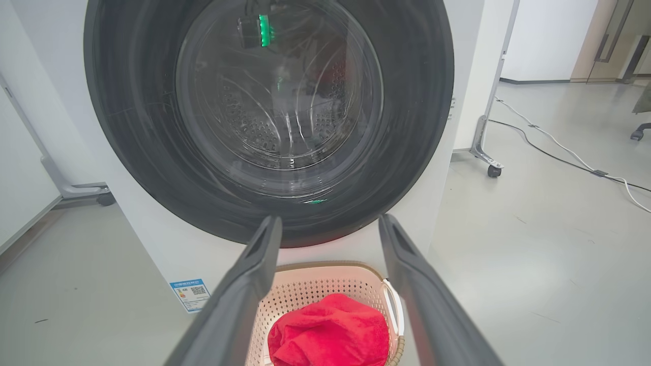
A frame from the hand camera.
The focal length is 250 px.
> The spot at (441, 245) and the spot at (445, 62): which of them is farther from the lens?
The spot at (441, 245).
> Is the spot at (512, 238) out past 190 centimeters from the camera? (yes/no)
No.
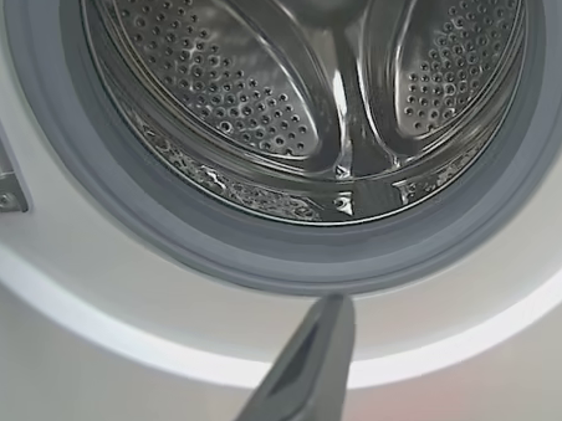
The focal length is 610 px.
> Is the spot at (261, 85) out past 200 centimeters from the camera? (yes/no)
No.
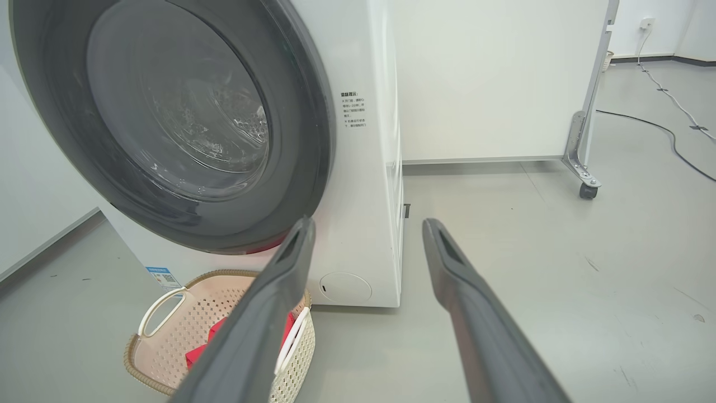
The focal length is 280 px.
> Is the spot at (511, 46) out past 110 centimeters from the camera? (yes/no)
No.
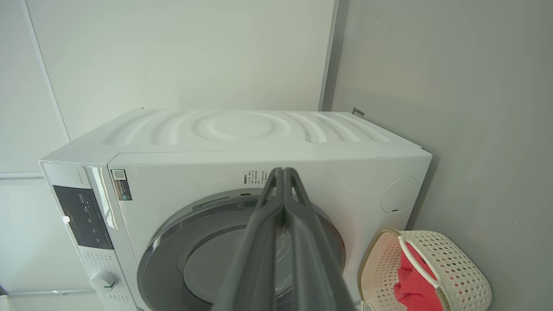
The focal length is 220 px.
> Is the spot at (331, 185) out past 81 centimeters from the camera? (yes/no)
No.
